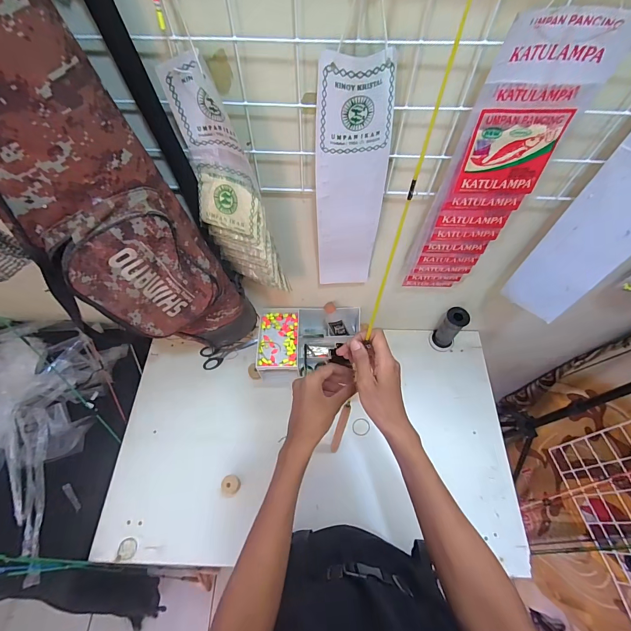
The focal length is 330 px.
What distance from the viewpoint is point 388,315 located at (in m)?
0.75

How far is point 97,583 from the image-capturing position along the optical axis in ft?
2.49

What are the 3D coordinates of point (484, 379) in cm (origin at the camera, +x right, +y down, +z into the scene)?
(38.7, 14.7, 76.2)

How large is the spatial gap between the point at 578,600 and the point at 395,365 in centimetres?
103.1

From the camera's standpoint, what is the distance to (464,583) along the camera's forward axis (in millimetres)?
356

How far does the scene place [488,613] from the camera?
0.34 metres

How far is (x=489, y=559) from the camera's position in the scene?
358 millimetres

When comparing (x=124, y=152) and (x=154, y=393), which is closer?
(x=124, y=152)

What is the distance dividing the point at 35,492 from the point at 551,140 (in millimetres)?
1005

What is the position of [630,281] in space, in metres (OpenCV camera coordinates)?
(0.576, -0.062, 0.610)

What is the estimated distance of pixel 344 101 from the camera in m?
0.35

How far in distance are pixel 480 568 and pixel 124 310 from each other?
528mm

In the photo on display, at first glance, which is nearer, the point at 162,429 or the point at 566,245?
the point at 566,245

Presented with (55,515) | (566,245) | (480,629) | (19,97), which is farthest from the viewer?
(55,515)

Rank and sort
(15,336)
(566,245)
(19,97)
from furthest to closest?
(15,336) > (566,245) > (19,97)

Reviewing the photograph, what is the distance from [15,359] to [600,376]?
139.1 centimetres

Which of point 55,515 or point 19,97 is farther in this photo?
point 55,515

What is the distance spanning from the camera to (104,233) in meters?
0.38

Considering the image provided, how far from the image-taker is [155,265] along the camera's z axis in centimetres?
44.8

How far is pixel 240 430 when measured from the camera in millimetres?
743

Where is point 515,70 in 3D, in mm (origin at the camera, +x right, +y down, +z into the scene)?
(195, -240, 326)

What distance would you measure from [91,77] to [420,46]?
31.3 cm

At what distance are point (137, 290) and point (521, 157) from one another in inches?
20.01
